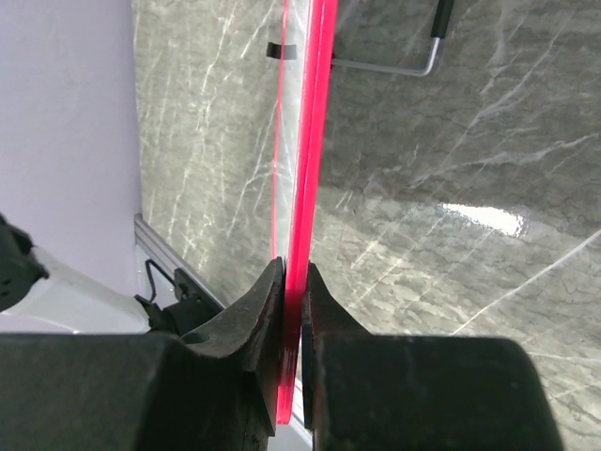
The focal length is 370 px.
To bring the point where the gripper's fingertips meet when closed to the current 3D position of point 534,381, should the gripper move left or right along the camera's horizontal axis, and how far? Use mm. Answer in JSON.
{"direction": "right", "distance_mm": 25}

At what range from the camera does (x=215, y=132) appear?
1.643ft

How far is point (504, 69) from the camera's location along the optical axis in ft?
0.792

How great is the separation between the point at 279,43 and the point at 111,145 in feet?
1.521

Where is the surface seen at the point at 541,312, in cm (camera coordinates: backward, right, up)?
(-26.0, 16.6, -6.3)

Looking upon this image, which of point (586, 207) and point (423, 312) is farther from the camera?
point (423, 312)

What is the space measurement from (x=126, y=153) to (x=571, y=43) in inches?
28.23

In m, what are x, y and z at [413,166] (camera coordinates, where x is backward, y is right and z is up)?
(-0.305, 0.087, 0.047)

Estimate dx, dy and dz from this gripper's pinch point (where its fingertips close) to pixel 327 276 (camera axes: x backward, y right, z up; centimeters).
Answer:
(-25.9, 2.6, -4.0)

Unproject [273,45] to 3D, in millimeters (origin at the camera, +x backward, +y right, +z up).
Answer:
(-362, -34, 175)

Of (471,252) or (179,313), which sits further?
(179,313)

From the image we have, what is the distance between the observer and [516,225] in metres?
0.259

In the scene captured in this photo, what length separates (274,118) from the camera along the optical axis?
0.411 m

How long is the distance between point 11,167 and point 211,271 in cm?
37.3

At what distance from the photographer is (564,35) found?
0.707ft

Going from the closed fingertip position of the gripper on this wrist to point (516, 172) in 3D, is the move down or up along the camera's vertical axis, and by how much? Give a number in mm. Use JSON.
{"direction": "up", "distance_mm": 53}

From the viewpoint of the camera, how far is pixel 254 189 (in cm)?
46.8

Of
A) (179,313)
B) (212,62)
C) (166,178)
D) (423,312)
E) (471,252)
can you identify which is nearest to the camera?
(471,252)

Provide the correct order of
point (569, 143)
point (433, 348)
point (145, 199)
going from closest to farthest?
point (433, 348) → point (569, 143) → point (145, 199)

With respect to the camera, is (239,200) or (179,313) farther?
(179,313)

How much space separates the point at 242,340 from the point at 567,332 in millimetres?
267

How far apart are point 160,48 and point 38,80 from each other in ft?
0.670

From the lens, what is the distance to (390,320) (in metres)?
0.360

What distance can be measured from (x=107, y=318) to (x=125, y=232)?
1.185 feet

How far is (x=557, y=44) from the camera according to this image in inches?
8.63

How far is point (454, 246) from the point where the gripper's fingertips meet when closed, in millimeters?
190

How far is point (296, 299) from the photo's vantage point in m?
0.109
